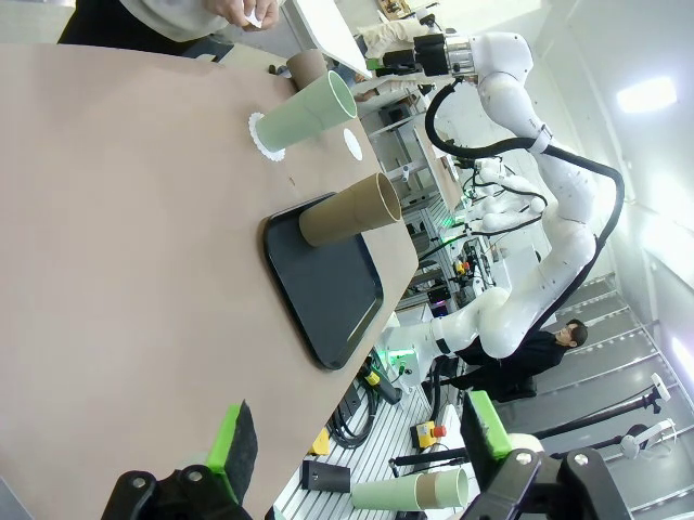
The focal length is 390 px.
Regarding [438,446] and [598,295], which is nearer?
[438,446]

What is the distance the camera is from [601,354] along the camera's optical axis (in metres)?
3.766

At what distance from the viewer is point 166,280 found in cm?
38.9

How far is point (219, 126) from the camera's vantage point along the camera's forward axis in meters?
0.549

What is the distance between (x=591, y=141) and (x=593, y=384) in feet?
9.268

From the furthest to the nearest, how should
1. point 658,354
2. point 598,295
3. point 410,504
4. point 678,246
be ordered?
point 598,295
point 658,354
point 678,246
point 410,504

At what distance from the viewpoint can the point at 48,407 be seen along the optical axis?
0.232 metres

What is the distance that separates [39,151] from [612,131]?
169.34 inches

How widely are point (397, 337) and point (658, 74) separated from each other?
9.331ft

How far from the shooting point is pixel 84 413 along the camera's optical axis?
0.260 metres

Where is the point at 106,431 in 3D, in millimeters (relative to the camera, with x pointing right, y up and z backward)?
(-206, -146, -272)

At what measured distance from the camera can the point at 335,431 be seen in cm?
80.1

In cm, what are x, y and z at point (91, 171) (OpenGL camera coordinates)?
(-25.9, 9.2, -33.5)

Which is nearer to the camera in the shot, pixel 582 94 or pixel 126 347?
pixel 126 347

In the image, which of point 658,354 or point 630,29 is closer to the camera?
point 630,29

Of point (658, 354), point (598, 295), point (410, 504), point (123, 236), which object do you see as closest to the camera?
point (123, 236)

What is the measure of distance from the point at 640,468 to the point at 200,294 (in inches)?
144.93

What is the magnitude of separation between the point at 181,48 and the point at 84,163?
546 millimetres

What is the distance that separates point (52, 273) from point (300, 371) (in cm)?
36.1

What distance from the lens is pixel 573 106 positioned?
4.049 metres

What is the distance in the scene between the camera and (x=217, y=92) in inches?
22.22

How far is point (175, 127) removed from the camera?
1.520ft

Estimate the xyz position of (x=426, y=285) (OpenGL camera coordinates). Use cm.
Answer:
(63.4, -18.2, -301.2)
